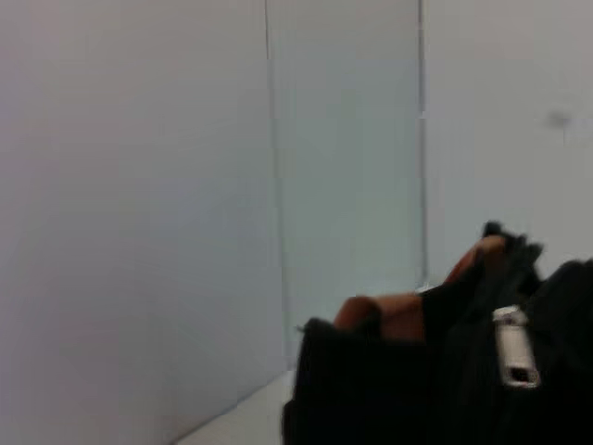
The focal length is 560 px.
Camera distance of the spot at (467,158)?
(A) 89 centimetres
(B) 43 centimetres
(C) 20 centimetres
(A) 89 centimetres
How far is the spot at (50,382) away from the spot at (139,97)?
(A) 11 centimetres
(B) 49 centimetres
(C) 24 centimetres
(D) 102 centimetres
(C) 24 centimetres
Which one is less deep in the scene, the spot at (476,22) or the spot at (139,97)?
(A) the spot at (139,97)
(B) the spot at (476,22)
(A) the spot at (139,97)
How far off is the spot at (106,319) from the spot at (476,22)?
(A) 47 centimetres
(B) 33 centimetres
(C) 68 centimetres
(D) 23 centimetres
(C) 68 centimetres
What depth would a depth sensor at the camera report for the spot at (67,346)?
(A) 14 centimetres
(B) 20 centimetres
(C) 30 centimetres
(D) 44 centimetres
(D) 44 centimetres
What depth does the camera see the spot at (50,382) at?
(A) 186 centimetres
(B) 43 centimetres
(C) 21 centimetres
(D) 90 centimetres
(B) 43 centimetres
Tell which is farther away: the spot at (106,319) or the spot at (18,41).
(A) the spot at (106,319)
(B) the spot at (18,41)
(A) the spot at (106,319)
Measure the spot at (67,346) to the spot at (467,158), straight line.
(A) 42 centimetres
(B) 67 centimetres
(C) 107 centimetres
(B) 67 centimetres
